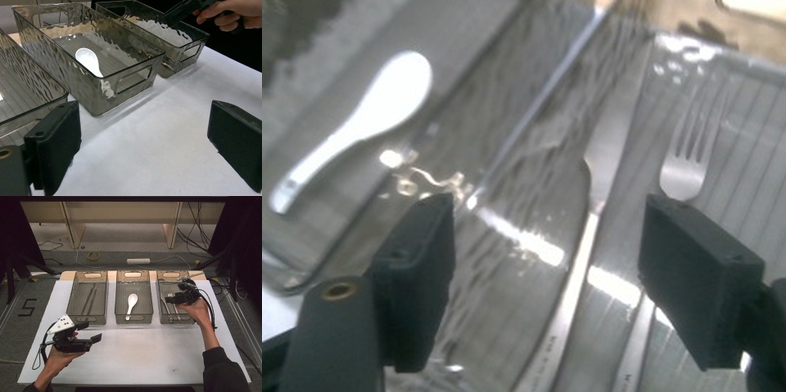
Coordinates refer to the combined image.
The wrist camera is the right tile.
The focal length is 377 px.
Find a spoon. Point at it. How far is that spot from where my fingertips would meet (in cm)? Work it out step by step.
Where the fingertips would meet: pixel (543, 223), depth ~ 11.2 cm
Spoon: pixel (363, 118), depth ~ 24.3 cm
Forward = object depth - fingertip depth = 24.3 - 11.2 = 13.1 cm
Right of the fingertips ~ -10.6 cm
Down from the fingertips ~ -5.9 cm
Distance = sqrt(forward**2 + right**2 + down**2) = sqrt(13.1**2 + (-10.6)**2 + (-5.9)**2) = 17.9 cm
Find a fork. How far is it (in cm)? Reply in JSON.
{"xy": [682, 161], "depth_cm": 21.8}
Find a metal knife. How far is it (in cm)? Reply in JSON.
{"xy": [605, 159], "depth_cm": 22.6}
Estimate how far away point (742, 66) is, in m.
0.24
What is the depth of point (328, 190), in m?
0.24
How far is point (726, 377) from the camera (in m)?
0.17
